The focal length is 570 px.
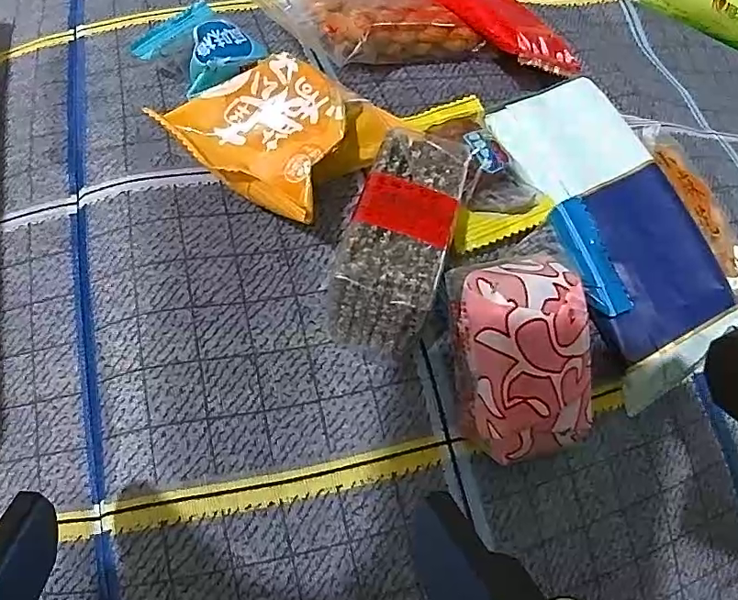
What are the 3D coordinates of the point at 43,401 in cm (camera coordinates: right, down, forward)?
(-9.4, 2.9, 14.3)

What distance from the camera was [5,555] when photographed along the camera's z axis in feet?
0.238

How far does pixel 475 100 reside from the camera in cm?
20.8

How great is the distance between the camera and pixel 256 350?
0.161 m

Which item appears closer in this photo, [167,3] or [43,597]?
[43,597]

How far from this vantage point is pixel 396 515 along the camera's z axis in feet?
0.481

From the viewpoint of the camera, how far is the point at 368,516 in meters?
0.145

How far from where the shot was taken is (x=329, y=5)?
0.687ft

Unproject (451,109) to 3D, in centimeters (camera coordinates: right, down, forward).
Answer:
(3.3, -7.1, 20.4)

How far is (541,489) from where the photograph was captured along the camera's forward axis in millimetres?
157

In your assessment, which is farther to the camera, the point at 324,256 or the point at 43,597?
the point at 324,256

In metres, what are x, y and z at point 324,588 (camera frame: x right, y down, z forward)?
(-0.009, 0.074, 0.133)

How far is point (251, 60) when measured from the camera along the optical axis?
0.645ft

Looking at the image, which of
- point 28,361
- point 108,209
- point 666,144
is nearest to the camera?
point 28,361

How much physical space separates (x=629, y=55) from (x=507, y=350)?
0.234 m

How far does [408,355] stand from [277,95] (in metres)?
0.090

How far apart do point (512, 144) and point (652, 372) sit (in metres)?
0.093

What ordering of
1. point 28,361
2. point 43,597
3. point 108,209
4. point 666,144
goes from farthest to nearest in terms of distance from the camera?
1. point 666,144
2. point 108,209
3. point 28,361
4. point 43,597

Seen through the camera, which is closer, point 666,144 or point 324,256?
point 324,256

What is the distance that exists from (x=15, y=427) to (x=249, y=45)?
160 millimetres

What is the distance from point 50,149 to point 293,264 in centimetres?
10.6

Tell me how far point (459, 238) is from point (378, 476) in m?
0.078

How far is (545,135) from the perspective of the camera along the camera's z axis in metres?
0.198
